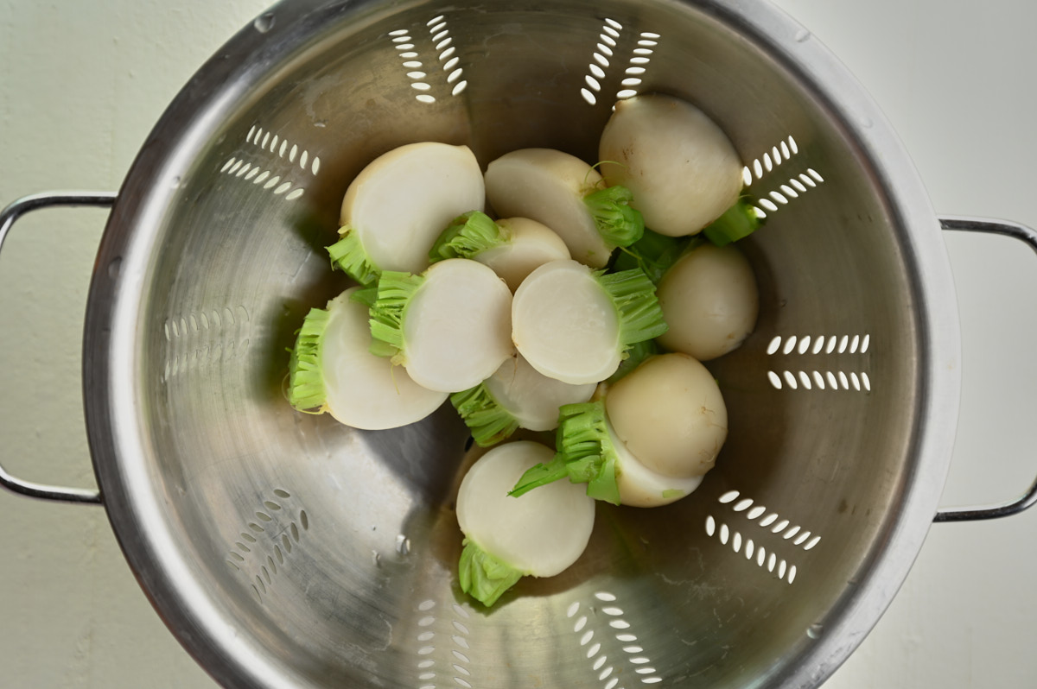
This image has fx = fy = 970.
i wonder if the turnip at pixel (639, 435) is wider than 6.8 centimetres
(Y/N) N.
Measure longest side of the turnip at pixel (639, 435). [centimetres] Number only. 7.2
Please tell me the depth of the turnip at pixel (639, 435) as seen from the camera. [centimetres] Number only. 30.1
